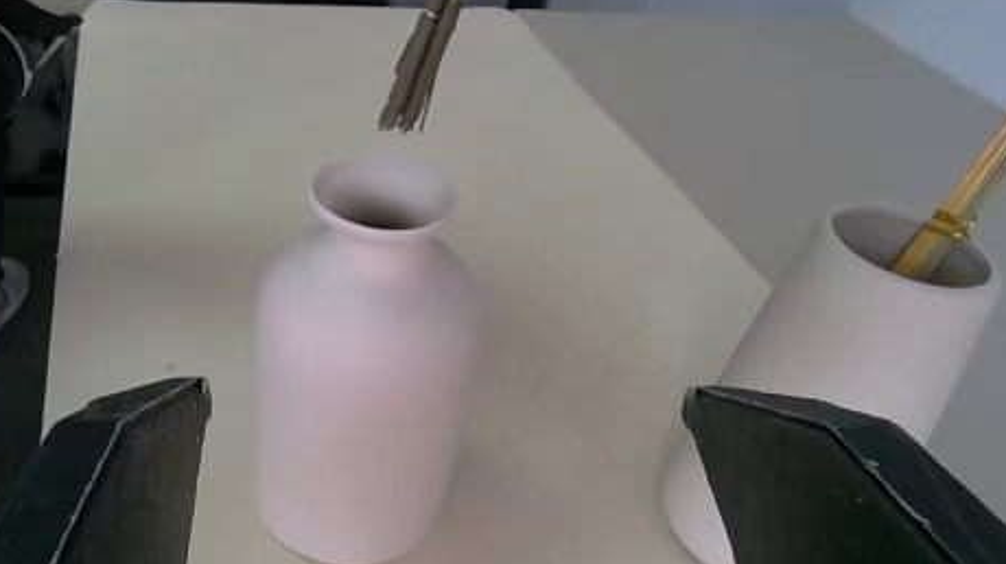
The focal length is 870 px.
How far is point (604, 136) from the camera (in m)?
0.663
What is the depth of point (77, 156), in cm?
53.9
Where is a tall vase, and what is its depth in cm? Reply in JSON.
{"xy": [368, 307], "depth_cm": 25.7}
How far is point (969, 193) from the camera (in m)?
0.270
